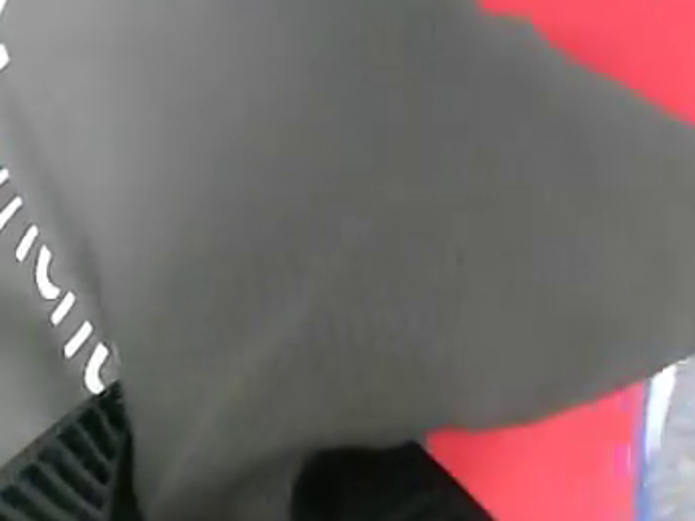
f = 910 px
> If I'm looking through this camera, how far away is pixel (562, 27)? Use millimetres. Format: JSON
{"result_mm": 191}
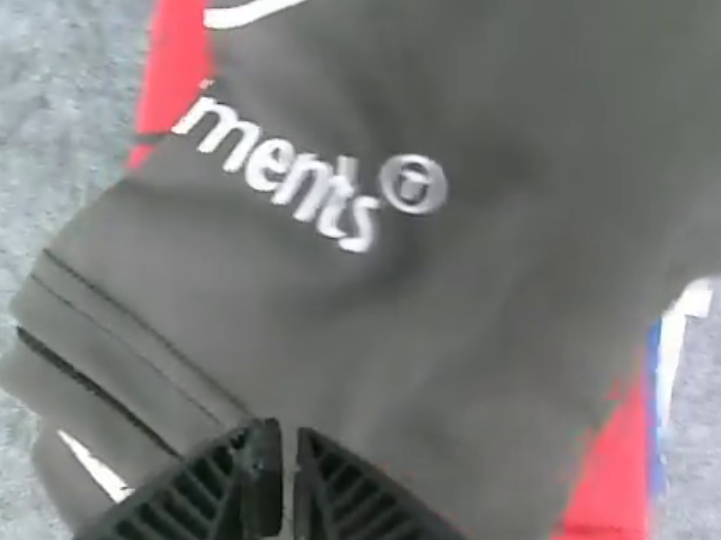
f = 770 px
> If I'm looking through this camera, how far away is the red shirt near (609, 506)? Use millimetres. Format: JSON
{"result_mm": 194}
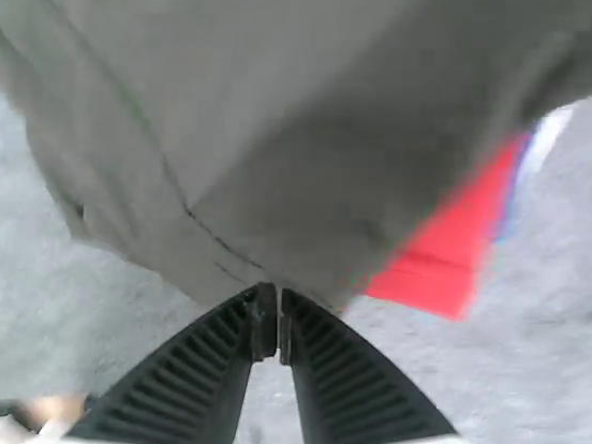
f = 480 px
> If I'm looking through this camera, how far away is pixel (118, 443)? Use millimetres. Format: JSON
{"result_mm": 79}
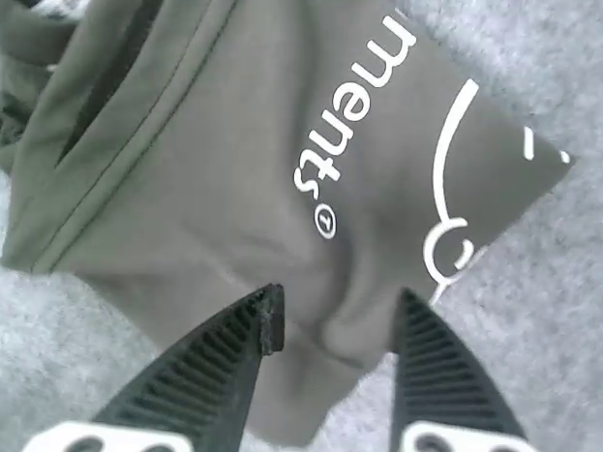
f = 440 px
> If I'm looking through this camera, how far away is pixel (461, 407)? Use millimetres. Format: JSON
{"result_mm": 82}
